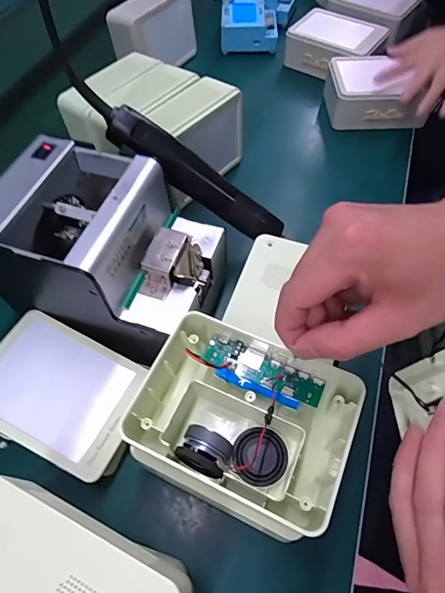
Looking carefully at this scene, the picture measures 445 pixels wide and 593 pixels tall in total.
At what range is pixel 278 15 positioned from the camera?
0.712 meters

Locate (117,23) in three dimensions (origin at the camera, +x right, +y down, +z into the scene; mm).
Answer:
(-153, -398, 566)

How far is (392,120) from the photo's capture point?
55.8 cm

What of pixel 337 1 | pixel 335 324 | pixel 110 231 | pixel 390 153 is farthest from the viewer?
pixel 337 1

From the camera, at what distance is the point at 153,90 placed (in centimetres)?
49.2

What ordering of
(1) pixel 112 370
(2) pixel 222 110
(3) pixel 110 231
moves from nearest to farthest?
1. (3) pixel 110 231
2. (1) pixel 112 370
3. (2) pixel 222 110

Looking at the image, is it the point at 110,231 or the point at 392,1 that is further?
the point at 392,1

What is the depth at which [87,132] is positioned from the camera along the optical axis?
0.468 metres

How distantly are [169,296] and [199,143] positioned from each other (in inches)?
10.66

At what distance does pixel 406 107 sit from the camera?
53.6 centimetres

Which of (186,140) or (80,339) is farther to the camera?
(186,140)

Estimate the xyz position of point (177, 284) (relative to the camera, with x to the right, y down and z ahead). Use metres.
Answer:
(-0.040, -0.010, 0.340)

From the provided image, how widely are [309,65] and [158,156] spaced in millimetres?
420

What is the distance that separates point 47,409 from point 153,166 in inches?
8.78

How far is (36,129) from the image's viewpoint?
652mm

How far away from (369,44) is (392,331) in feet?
2.062

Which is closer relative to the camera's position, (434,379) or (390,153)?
(434,379)

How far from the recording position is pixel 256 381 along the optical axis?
0.291 m

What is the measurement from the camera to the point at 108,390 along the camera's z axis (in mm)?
340

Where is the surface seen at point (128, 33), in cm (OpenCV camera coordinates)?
(-13.6, -38.0, 56.3)

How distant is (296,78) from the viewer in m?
0.672

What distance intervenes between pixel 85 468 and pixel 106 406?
0.163ft

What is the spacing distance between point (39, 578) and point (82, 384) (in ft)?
0.512
